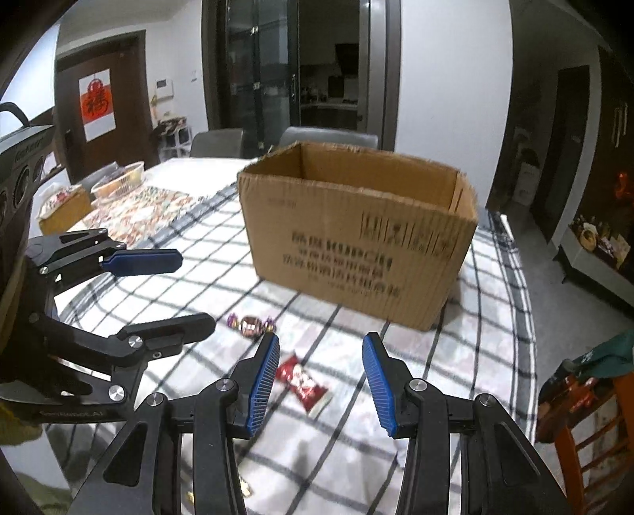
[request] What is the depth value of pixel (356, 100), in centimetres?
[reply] around 293.3 centimetres
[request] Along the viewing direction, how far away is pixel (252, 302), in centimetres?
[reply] around 29.6 centimetres
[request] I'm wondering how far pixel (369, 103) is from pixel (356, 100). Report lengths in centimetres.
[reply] around 222.6 centimetres
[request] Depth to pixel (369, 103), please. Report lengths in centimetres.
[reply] around 127.2 centimetres
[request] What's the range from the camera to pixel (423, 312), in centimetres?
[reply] around 23.6 centimetres
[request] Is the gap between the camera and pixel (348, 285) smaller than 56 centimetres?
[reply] yes
